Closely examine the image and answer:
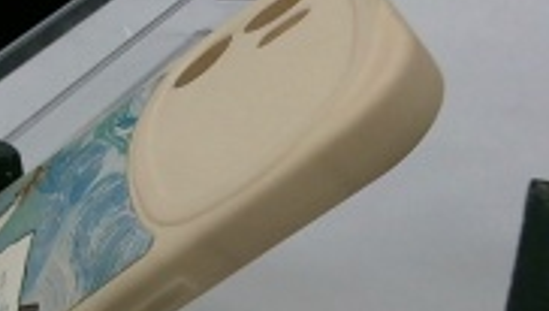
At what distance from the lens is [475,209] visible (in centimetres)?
27.3

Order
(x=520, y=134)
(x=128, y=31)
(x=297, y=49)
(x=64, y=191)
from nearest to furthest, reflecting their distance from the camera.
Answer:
(x=297, y=49) < (x=64, y=191) < (x=520, y=134) < (x=128, y=31)

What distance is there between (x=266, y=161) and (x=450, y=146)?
21.4 cm

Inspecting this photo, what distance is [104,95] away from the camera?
0.317 metres

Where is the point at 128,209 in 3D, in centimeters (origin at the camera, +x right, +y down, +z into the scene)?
(-2.9, 1.1, 12.8)

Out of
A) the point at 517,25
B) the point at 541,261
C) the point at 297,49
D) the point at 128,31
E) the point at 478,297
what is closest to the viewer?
the point at 541,261

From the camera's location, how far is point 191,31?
36.1 cm

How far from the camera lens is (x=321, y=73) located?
11.7cm

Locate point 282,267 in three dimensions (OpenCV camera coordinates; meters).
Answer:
(0.002, 0.046, 0.275)

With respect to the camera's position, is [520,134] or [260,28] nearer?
[260,28]

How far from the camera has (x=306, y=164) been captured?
0.343ft

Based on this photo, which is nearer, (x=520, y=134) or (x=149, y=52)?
(x=520, y=134)

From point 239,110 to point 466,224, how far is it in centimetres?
16.6

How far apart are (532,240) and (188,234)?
52 mm

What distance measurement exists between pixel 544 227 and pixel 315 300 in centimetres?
16.8

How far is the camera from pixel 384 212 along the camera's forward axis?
285 mm

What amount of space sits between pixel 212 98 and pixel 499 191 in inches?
6.90

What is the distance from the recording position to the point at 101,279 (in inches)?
4.62

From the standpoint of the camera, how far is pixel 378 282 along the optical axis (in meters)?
0.256

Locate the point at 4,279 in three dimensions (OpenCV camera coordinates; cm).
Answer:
(-6.3, 2.9, 14.5)

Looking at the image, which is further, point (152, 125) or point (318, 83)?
point (152, 125)

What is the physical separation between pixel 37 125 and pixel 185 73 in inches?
6.16

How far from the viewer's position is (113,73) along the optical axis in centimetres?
32.1
